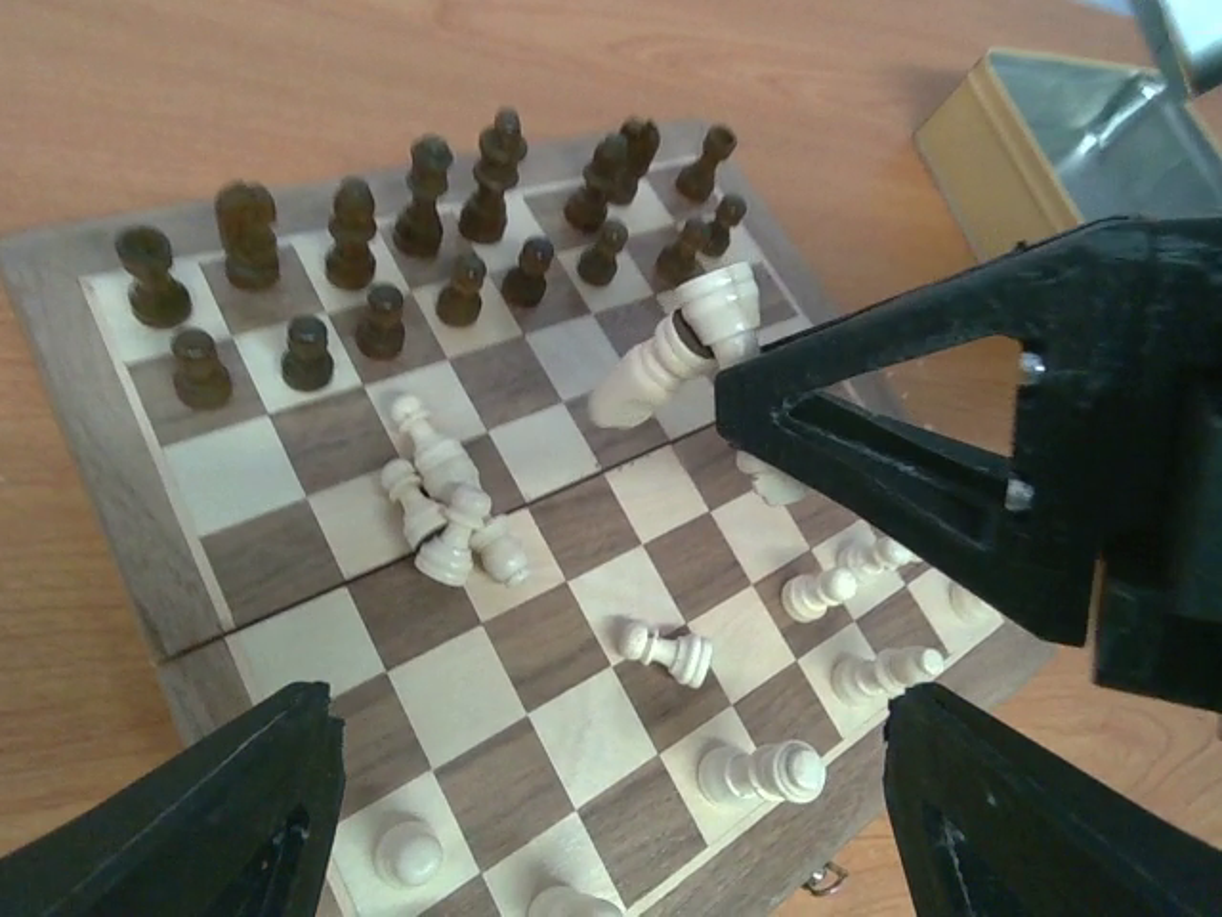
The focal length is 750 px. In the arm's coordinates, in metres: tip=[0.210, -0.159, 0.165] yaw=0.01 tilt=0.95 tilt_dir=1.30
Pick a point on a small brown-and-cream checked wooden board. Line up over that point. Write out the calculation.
Small brown-and-cream checked wooden board: pixel (545, 753)
Spot straight below the gripper: (444, 785)
Offset right in the image ≈ 0.028 m
Offset up in the image ≈ 0.009 m
Image right, in the arm's axes = (cos(yaw), sin(yaw)) = (cos(0.01), sin(0.01)) = (1.000, 0.010)
Image up, in the arm's axes = (-sin(yaw), cos(yaw)) = (-0.010, 1.000)
Move = offset right × image right + offset up × image up = 0.028 × (1.000, 0.010) + 0.009 × (-0.010, 1.000) = (0.028, 0.009) m
Goal = tip + move = (0.210, -0.159) + (0.028, 0.009) = (0.238, -0.150) m
Distance to move = √(0.028² + 0.009²) = 0.029 m
Lined up before the move (within 0.02 m)? 0.029 ≥ 0.02, so no
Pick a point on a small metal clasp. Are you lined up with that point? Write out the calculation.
Small metal clasp: pixel (825, 883)
Spot straight below the gripper: (444, 785)
Offset right in the image ≈ 0.135 m
Offset up in the image ≈ -0.027 m
Image right, in the arm's axes = (cos(yaw), sin(yaw)) = (cos(0.01), sin(0.01)) = (1.000, 0.010)
Image up, in the arm's axes = (-sin(yaw), cos(yaw)) = (-0.010, 1.000)
Move = offset right × image right + offset up × image up = 0.135 × (1.000, 0.010) + (-0.027) × (-0.010, 1.000) = (0.135, -0.026) m
Goal = tip + move = (0.210, -0.159) + (0.135, -0.026) = (0.345, -0.185) m
Distance to move = √(0.135² + (-0.026)²) = 0.137 m
Lined up (within 0.02 m)? 0.137 ≥ 0.02, so no
